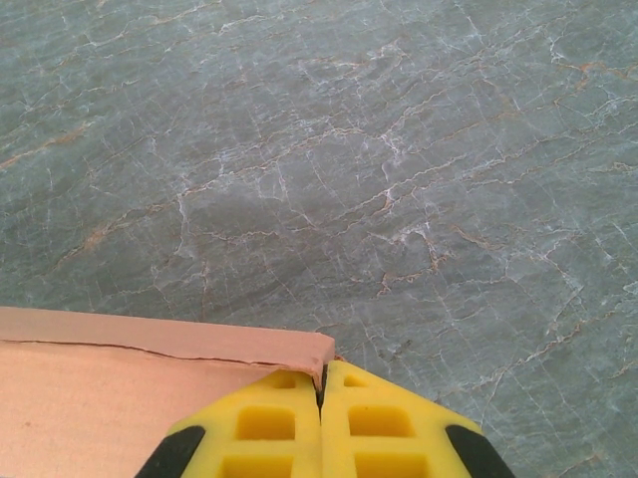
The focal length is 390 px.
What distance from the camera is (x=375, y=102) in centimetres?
28.2

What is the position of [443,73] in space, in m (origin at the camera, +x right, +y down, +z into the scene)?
(0.089, -0.120, 0.286)

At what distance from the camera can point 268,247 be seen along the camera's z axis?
24.2cm

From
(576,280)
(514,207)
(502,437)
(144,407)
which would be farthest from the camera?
(514,207)

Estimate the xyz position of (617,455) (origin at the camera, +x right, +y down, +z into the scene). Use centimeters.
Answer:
(13.6, 10.1, 17.8)

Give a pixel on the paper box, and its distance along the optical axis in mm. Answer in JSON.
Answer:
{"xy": [150, 378], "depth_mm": 107}

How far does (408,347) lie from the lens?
0.685 ft

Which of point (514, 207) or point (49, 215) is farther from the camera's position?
point (49, 215)

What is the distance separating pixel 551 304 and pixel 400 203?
0.101 metres

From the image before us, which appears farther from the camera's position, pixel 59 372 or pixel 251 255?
pixel 251 255

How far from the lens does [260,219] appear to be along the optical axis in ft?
0.823

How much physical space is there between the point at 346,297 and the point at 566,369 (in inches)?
4.66

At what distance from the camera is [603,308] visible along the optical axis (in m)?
0.206

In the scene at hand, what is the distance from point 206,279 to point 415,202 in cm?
13.7

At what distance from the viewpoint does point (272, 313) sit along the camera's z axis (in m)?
0.225

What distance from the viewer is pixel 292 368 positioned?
0.283 feet

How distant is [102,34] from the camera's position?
1.146 feet

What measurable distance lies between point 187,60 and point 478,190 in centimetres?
25.3
